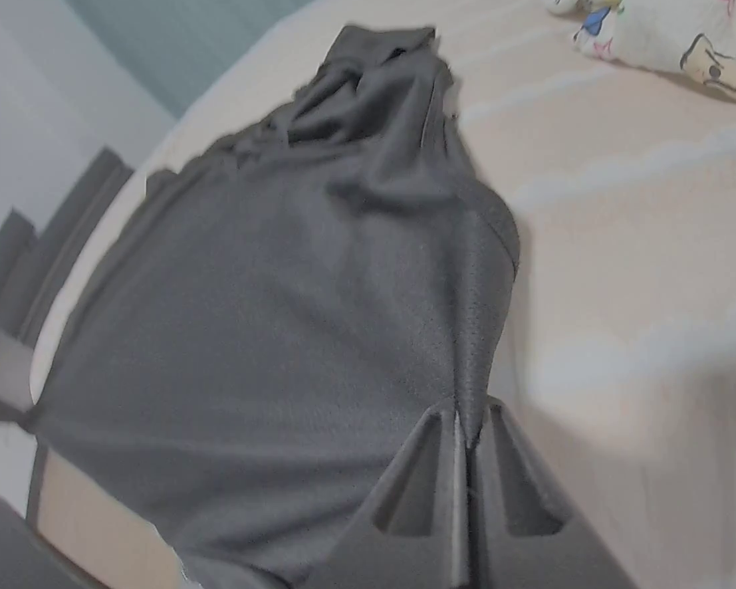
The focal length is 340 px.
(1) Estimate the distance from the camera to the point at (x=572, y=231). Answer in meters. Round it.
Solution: 0.11
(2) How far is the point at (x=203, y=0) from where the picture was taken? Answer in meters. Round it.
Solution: 1.37
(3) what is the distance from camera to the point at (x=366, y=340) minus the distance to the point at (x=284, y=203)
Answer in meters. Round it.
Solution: -0.08
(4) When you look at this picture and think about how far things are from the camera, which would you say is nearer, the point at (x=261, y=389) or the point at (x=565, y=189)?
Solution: point at (x=565, y=189)
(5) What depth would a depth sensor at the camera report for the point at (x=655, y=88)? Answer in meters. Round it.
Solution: 0.11
